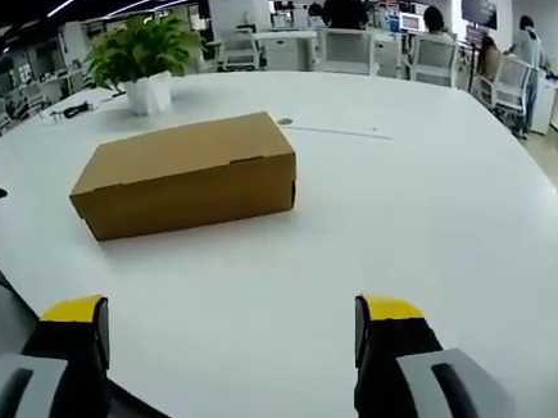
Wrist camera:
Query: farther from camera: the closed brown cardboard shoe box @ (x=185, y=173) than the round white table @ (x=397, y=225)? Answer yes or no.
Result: No
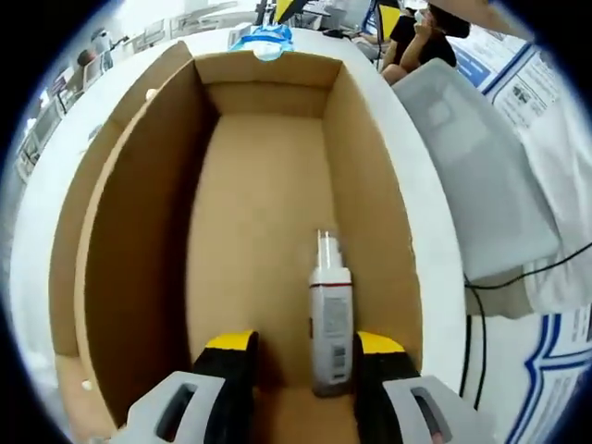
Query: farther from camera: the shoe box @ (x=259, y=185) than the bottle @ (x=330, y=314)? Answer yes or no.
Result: Yes
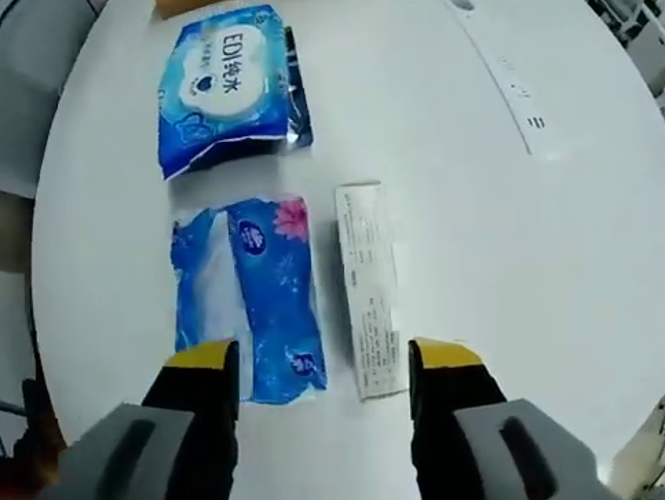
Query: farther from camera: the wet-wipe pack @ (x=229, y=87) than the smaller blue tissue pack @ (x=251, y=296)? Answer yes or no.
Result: Yes
